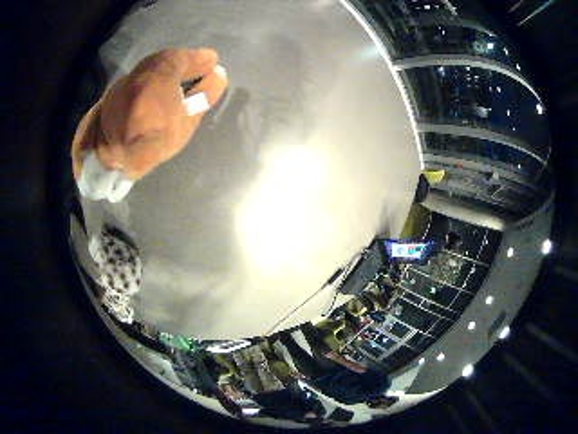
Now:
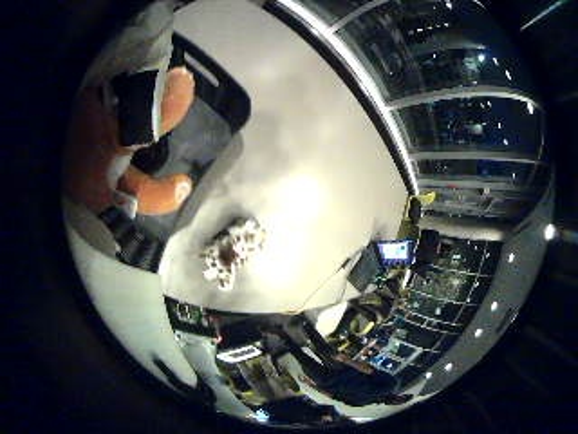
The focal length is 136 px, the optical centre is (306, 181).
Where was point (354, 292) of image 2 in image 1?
[347, 297]
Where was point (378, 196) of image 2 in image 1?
[391, 169]
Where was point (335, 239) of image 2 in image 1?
[312, 251]
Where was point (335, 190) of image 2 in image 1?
[306, 156]
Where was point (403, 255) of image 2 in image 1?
[417, 255]
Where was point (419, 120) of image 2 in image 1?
[428, 89]
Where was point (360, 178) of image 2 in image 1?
[364, 134]
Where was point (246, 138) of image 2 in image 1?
out of view
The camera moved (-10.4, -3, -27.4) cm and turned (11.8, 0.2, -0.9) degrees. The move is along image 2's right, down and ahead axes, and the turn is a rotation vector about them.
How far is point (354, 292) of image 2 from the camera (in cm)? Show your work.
Match in image 1: (347, 297)
Lens distortion: too large to triangulate
Depth by eye ≈ 66.2 cm
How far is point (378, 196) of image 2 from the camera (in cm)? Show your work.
Match in image 1: (391, 169)
Lens distortion: too large to triangulate
Depth by eye ≈ 70.8 cm
